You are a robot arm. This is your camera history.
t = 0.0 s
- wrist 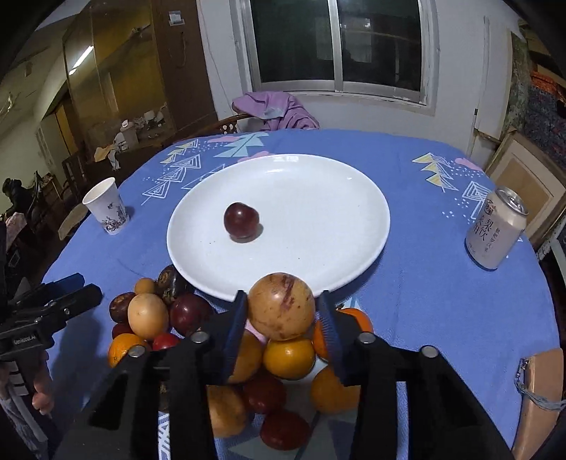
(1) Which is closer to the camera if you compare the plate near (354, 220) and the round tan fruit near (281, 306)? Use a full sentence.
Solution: Checking the plate near (354, 220) against the round tan fruit near (281, 306), the one with less depth is the round tan fruit.
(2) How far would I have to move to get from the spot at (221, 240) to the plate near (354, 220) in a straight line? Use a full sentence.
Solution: The spot at (221, 240) and the plate near (354, 220) are 158 millimetres apart.
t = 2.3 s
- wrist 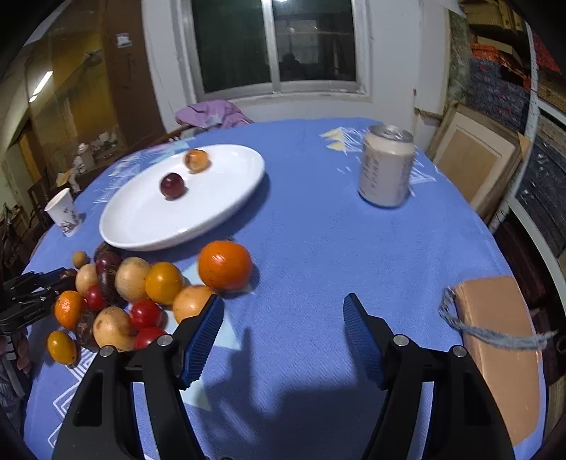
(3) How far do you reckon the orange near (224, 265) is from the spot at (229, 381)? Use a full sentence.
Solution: Taking depth into account, the orange near (224, 265) and the spot at (229, 381) are 85 millimetres apart.
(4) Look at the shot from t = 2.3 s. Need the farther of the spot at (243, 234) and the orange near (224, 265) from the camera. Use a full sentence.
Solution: Of the spot at (243, 234) and the orange near (224, 265), the one farther from the camera is the spot at (243, 234).
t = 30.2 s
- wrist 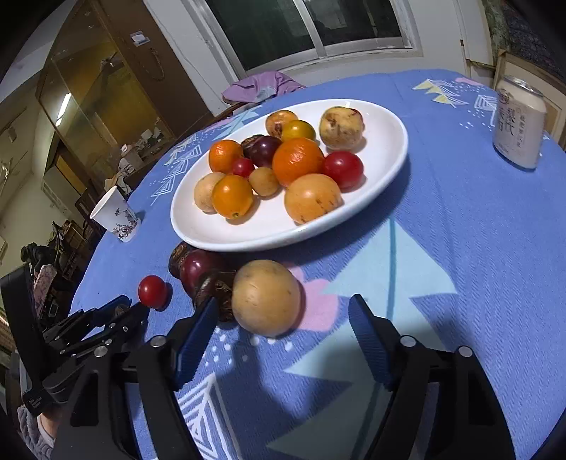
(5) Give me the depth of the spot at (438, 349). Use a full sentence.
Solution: In camera coordinates, the spot at (438, 349) has a depth of 84 millimetres.
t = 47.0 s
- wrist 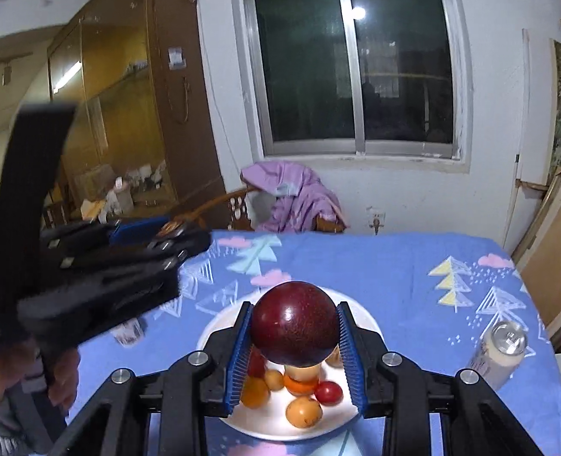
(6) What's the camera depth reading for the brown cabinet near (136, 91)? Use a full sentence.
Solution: In this image, the depth of the brown cabinet near (136, 91) is roughly 1074 millimetres.
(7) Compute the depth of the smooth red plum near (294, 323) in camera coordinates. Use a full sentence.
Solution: The range from the camera to the smooth red plum near (294, 323) is 98 millimetres.
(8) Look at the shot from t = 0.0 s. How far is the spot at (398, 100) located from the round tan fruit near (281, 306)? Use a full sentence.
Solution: The vector from the spot at (398, 100) to the round tan fruit near (281, 306) has a length of 1381 millimetres.
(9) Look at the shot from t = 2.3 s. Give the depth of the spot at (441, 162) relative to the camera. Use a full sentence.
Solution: As far as I can tell, the spot at (441, 162) is 972 millimetres from the camera.
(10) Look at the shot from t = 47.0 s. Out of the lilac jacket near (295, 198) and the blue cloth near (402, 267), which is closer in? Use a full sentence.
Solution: Of the lilac jacket near (295, 198) and the blue cloth near (402, 267), the one in front from the camera's view is the blue cloth.
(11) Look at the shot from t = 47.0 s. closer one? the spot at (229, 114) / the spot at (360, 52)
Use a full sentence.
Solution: For the spot at (229, 114) versus the spot at (360, 52), closer to the camera is the spot at (360, 52).
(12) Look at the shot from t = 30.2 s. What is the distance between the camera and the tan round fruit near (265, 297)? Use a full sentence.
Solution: Measured from the camera, the tan round fruit near (265, 297) is 108 millimetres away.
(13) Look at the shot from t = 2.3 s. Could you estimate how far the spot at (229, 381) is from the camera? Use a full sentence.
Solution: The camera sees the spot at (229, 381) at a depth of 127 millimetres.
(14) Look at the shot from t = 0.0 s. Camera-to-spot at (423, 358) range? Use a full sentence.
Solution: From the lens, the spot at (423, 358) is about 61 millimetres away.
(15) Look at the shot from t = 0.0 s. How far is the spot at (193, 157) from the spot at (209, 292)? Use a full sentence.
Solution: The estimated distance from the spot at (209, 292) to the spot at (193, 157) is 414 millimetres.
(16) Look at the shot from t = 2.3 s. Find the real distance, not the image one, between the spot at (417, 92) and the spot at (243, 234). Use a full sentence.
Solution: The estimated distance from the spot at (243, 234) to the spot at (417, 92) is 1403 millimetres.
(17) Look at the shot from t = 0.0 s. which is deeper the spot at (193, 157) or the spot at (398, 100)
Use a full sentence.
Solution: In terms of distance to the camera, between the spot at (193, 157) and the spot at (398, 100) the larger belongs to the spot at (398, 100).
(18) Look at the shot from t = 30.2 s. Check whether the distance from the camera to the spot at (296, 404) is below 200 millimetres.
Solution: Yep.
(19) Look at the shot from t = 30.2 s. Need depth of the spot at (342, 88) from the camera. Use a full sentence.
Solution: From the lens, the spot at (342, 88) is about 340 millimetres away.
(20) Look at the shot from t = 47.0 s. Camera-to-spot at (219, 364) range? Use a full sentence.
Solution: The depth of the spot at (219, 364) is 77 millimetres.
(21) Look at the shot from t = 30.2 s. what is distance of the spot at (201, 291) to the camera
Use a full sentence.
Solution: The depth of the spot at (201, 291) is 124 millimetres.
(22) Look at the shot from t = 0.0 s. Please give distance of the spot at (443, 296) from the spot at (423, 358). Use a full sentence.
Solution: The vector from the spot at (443, 296) to the spot at (423, 358) has a length of 157 millimetres.
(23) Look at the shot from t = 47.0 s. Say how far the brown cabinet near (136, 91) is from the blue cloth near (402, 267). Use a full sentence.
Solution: The distance from the brown cabinet near (136, 91) to the blue cloth near (402, 267) is 1386 millimetres.
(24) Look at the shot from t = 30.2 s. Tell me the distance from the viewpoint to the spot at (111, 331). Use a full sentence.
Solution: The spot at (111, 331) has a depth from the camera of 130 millimetres.
